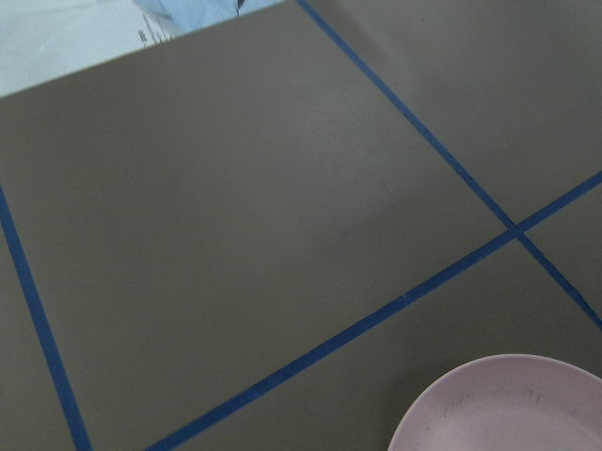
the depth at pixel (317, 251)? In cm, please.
Looking through the camera, pixel (317, 251) is about 43.6 cm away.
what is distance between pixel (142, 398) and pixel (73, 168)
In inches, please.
The direct distance between pixel (142, 398) and pixel (73, 168) works out to 10.2 in.
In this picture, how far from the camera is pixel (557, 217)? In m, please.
In this image, the depth of pixel (557, 217) is roughly 0.459 m.
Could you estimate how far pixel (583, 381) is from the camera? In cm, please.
The depth of pixel (583, 381) is 36.3 cm.
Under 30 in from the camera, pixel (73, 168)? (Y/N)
Y
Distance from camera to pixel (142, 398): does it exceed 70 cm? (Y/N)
N
